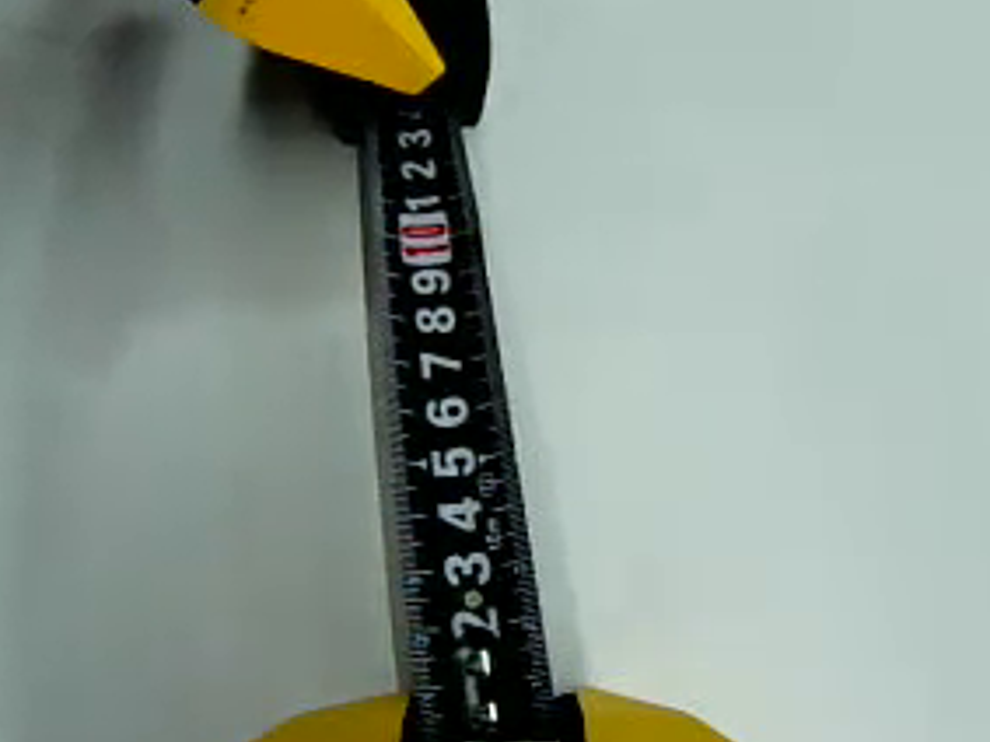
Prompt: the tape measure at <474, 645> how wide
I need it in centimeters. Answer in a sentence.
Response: The true width of the tape measure at <474, 645> is 2cm.

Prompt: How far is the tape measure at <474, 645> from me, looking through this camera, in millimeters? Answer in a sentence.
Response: The depth of the tape measure at <474, 645> is 107mm.

